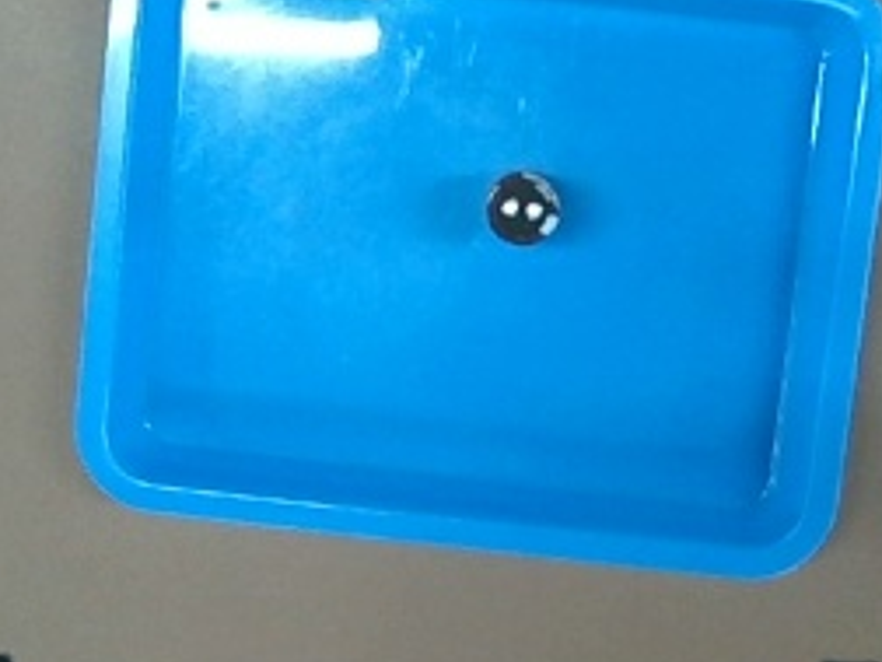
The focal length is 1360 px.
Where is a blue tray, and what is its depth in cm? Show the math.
Location: (330, 348)
Edge pixels: (96, 198), (865, 282)
Apparent size = √((865 - 96)² + (282 - 198)²) = 774 px
Physical size ≈ 33.4 cm
Depth = focal length · physical size / apparent size = 1360 · 33.4 / 774 = 58.7 cm
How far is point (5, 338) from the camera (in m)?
0.616
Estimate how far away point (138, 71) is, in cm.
58.5
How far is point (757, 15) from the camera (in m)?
0.596
